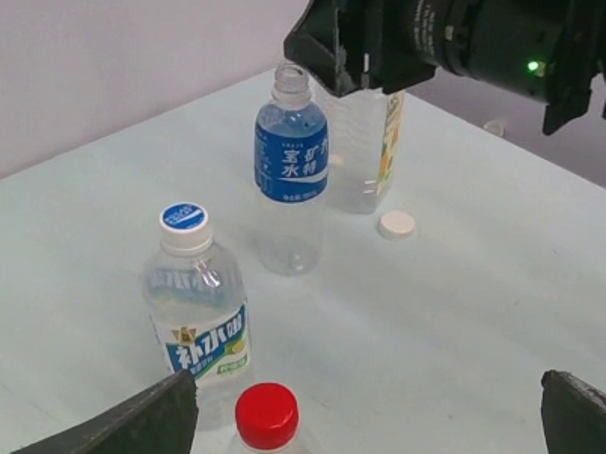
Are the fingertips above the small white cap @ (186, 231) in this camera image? no
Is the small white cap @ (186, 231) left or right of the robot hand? left
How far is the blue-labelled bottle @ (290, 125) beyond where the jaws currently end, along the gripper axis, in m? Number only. 0.351
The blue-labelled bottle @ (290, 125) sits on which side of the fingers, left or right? left
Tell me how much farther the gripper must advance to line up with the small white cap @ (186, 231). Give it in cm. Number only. 17.8
